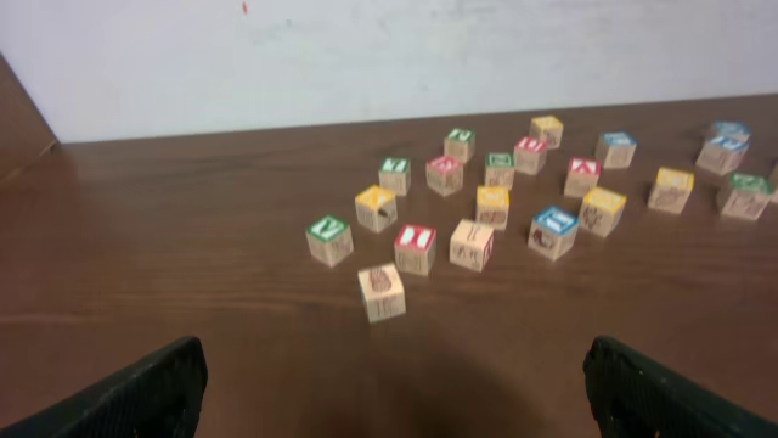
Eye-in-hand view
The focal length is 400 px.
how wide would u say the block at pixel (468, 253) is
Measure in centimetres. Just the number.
3.5
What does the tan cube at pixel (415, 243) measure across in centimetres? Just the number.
3.5
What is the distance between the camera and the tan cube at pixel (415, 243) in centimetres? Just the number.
33.4
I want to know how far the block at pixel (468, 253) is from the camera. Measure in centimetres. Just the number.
33.5
